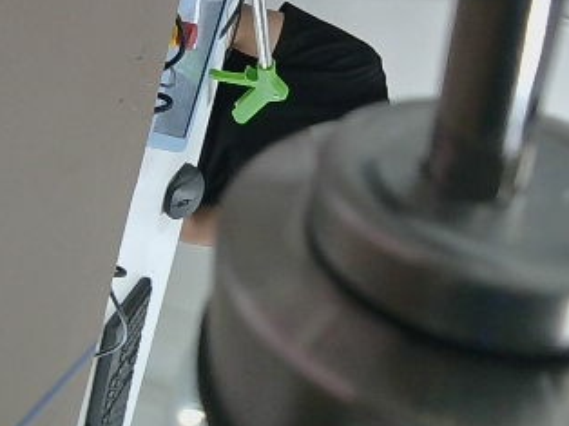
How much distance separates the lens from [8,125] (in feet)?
1.275

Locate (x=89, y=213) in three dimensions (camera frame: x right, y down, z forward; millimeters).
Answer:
(-128, 0, 554)

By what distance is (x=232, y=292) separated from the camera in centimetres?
12.7

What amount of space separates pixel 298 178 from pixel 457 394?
0.163 ft

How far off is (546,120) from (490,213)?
0.036m

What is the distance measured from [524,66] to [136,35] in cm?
43.6

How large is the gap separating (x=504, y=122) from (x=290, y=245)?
0.125 feet

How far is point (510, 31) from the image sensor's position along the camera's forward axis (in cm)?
12.0

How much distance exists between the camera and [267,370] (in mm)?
121

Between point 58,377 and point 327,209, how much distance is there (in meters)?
0.522

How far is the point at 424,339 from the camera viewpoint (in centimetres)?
11.9

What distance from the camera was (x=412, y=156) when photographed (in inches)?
5.42

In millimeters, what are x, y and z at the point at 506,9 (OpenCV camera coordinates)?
(32, -29, 119)

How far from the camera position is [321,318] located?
12.2cm

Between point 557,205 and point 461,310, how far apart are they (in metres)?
0.027

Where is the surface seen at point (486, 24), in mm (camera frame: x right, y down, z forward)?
(30, -28, 121)

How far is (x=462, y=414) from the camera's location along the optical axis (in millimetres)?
111

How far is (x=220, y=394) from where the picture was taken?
0.131 meters
